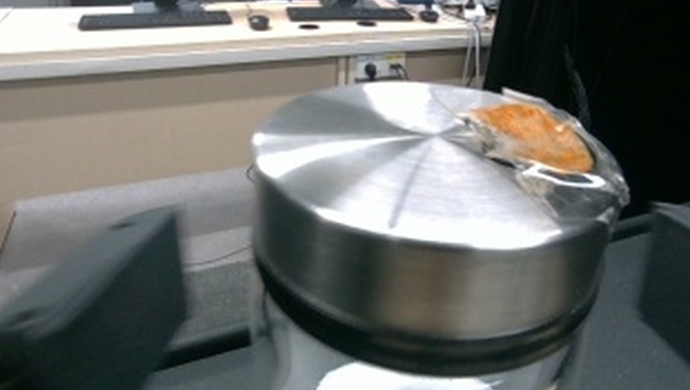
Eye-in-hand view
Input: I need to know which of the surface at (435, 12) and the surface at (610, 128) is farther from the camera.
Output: the surface at (435, 12)
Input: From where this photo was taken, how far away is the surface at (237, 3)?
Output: 1.89 meters
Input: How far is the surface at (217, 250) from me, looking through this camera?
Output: 1.85 meters
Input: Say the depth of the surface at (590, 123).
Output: 1.36 meters
